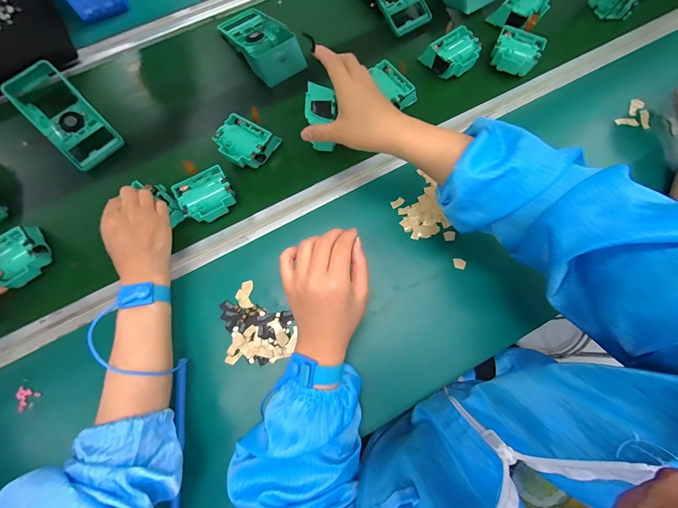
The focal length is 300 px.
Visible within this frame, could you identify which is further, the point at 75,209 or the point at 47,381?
the point at 75,209

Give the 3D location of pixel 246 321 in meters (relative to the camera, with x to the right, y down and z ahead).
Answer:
(-0.125, 0.091, 0.400)

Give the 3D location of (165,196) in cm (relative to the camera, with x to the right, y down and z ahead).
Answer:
(-25.9, -8.6, 44.4)

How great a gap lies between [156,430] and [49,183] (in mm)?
452

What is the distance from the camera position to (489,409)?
28.3 centimetres

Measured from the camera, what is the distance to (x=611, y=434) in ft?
0.672

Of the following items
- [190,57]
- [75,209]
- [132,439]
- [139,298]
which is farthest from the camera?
[190,57]

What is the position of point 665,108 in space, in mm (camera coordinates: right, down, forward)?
(521, -232, 474)

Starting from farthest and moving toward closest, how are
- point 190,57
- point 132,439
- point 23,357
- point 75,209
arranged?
1. point 190,57
2. point 75,209
3. point 23,357
4. point 132,439

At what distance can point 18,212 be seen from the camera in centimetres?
45.9

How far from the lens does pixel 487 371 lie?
0.456 metres

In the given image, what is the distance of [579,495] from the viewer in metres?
0.179

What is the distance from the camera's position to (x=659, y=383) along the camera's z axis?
0.685 ft

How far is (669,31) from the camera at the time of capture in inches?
22.09

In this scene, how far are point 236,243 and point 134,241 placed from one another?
0.126 meters

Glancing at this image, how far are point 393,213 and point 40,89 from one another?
651 millimetres

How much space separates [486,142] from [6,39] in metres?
0.848

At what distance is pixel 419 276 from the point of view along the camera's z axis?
434 millimetres

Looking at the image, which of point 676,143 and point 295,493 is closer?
point 295,493

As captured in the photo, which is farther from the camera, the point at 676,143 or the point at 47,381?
the point at 676,143

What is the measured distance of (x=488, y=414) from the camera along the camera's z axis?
277 millimetres

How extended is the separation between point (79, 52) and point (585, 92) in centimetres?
92.0

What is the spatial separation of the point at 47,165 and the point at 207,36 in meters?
0.353
